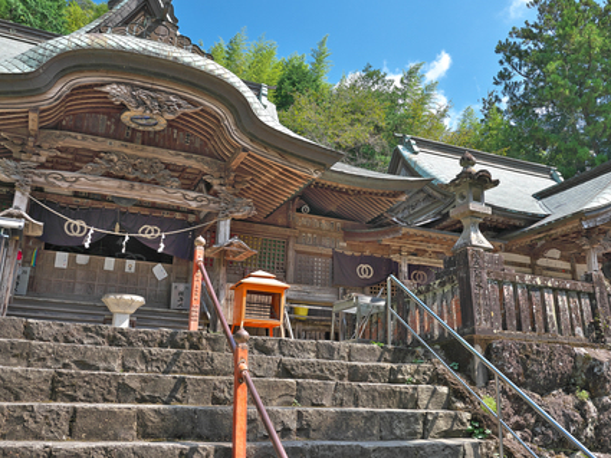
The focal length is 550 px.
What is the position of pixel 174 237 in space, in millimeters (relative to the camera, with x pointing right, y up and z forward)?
(-2462, -158, 10555)

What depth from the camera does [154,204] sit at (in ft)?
36.3

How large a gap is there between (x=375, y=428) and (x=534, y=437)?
166cm

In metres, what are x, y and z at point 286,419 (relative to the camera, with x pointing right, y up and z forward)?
(-0.15, -1.54, 4.51)

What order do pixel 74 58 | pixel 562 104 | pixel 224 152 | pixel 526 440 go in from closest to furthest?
pixel 526 440 → pixel 74 58 → pixel 224 152 → pixel 562 104

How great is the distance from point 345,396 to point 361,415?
1.31 ft

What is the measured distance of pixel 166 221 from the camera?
34.2 ft

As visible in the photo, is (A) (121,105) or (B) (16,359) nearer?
(B) (16,359)

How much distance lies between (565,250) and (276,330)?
23.7 feet

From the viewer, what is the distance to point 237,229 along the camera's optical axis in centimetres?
1142

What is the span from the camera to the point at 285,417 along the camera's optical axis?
451cm

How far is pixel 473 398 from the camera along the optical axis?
17.6 feet

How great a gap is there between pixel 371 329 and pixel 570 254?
23.8 feet

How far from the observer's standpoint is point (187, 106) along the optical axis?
904 cm

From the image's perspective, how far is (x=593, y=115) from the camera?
939 inches

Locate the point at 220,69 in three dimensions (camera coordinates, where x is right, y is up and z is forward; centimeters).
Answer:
(-140, 264, 913)

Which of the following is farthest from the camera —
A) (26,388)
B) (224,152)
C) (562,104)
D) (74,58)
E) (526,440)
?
(562,104)

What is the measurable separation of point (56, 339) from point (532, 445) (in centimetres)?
439

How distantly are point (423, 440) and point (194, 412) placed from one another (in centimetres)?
197

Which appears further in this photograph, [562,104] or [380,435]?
[562,104]

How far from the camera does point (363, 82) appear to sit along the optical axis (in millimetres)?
27746

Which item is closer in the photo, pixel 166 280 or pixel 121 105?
pixel 121 105

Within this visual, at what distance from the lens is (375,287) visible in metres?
12.5
